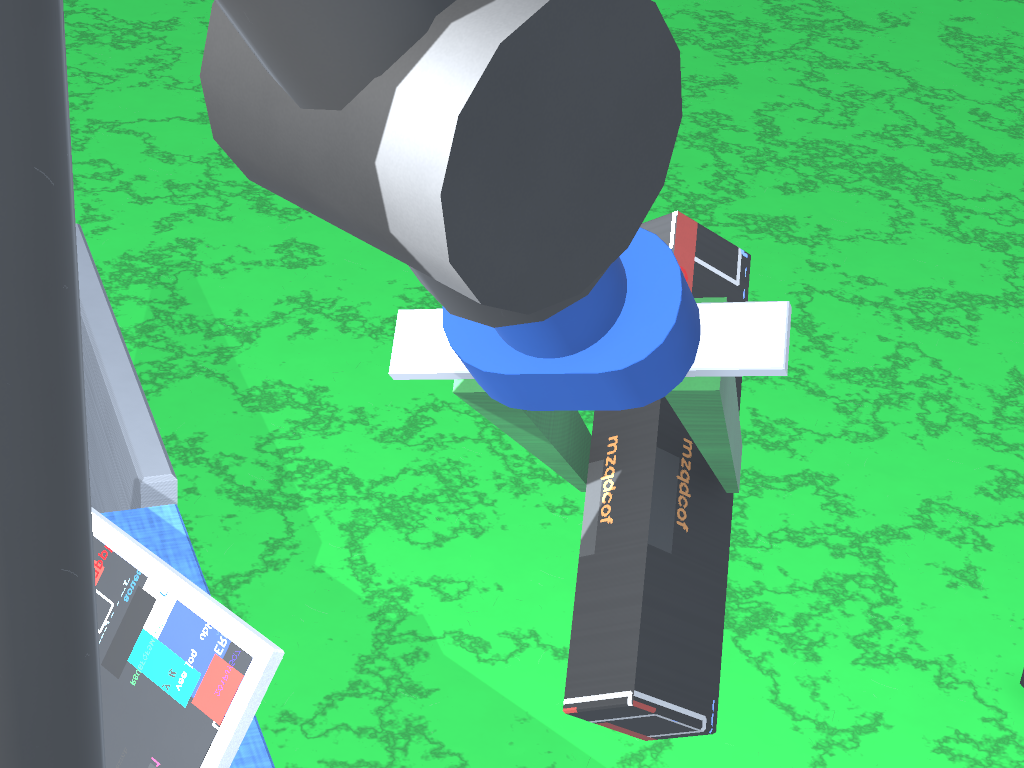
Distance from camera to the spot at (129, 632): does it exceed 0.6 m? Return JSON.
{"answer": true}
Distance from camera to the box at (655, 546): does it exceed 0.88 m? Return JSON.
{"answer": false}
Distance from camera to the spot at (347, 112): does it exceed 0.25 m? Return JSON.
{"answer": true}
